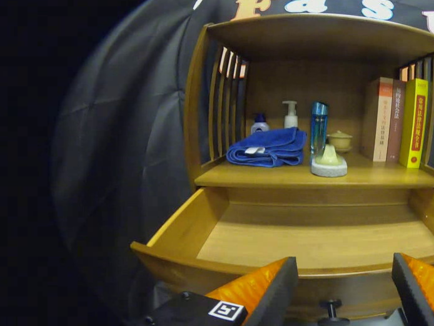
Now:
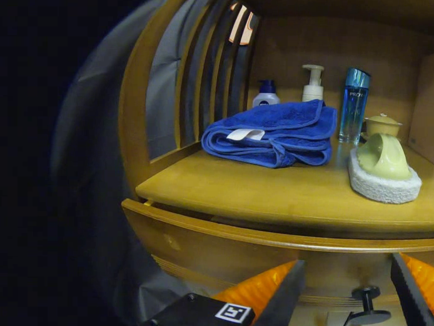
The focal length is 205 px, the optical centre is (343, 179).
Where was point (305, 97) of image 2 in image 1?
[286, 124]
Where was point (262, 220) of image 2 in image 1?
[270, 186]
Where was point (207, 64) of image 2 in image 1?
[222, 106]
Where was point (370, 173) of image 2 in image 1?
[319, 163]
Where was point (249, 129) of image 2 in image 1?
[256, 147]
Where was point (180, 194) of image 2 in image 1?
[225, 180]
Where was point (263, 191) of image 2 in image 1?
[268, 176]
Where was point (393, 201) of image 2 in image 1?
[330, 176]
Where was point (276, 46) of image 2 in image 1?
[262, 85]
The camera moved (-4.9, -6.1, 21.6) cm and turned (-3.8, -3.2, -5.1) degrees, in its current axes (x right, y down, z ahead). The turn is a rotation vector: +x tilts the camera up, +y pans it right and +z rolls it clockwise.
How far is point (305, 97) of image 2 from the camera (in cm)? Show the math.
In image 1: (286, 124)
Lens distortion: too large to triangulate
Depth by eye: about 41.3 cm
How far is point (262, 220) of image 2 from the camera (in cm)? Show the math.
In image 1: (270, 186)
Lens distortion: too large to triangulate
Depth by eye: about 15.7 cm
